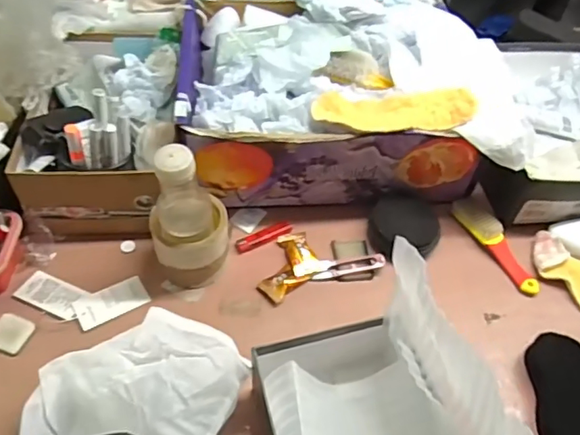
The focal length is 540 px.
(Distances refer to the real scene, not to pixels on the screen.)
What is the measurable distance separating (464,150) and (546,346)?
24.7cm

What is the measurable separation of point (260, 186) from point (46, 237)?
0.891 feet

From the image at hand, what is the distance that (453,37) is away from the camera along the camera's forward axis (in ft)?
2.31

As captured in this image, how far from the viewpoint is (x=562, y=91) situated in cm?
87.7

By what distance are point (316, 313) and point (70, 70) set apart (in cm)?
45.8

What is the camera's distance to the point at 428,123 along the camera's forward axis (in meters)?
0.66

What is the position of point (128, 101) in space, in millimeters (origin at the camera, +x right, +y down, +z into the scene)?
(-215, -155, 723)

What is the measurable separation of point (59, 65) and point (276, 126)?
1.015 feet

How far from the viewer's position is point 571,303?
66.8 cm

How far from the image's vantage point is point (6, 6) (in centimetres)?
63.4

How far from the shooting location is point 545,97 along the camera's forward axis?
2.869 ft

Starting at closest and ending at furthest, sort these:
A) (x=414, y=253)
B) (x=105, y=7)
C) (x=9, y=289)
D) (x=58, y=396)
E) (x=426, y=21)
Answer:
(x=414, y=253), (x=58, y=396), (x=9, y=289), (x=426, y=21), (x=105, y=7)

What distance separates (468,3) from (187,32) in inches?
22.77

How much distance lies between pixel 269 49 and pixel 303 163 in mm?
157

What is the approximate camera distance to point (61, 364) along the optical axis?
0.52 metres

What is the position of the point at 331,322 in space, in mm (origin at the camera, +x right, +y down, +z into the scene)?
(50, 125, 650)

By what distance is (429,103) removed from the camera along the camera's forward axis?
0.66 m

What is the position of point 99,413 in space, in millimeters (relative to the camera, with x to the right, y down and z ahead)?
(-171, 176, 494)

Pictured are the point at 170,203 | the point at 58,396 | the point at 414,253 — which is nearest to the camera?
the point at 414,253

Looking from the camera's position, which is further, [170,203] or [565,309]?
[565,309]

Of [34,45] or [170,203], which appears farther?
[34,45]

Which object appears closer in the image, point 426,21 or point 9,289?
point 9,289

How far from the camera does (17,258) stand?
666 mm
